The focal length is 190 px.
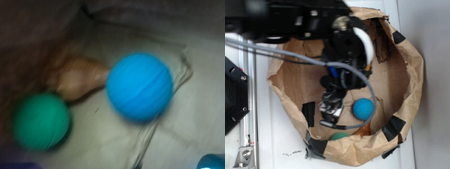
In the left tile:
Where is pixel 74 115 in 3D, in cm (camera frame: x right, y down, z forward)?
(-3.0, 2.4, 14.9)

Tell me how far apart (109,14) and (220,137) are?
125 mm

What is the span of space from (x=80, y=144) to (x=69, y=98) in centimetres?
3.6

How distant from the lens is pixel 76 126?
0.474 feet

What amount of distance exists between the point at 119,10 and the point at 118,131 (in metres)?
0.095

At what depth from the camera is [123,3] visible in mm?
148

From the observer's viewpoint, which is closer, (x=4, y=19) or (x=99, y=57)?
(x=4, y=19)

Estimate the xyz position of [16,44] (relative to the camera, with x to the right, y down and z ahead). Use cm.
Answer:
(-6.5, -2.7, 12.8)

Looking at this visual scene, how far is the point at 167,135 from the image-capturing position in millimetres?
122

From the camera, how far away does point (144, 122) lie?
0.421ft

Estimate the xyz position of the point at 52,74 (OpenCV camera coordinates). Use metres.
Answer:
(-0.045, -0.008, 0.141)

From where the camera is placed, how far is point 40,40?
140mm

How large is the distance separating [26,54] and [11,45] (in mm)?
14

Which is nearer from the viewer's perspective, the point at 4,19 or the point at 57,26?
the point at 4,19

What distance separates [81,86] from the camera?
0.447 feet

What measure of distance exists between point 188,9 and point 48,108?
118mm

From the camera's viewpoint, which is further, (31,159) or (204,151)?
(31,159)

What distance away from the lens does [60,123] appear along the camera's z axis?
129 mm

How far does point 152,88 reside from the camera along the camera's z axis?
0.103 meters

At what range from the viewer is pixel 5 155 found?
14.2 centimetres
